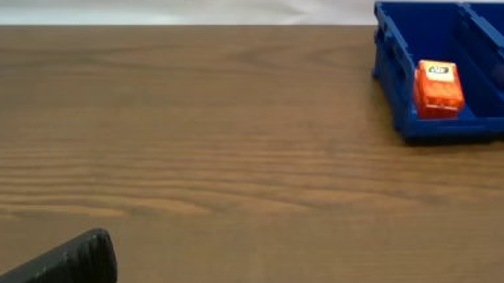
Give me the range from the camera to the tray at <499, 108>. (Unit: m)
0.382 m
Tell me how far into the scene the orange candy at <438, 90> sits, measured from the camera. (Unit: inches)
15.1 in
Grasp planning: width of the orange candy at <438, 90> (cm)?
4.1 cm
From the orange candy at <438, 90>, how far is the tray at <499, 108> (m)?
0.056 m
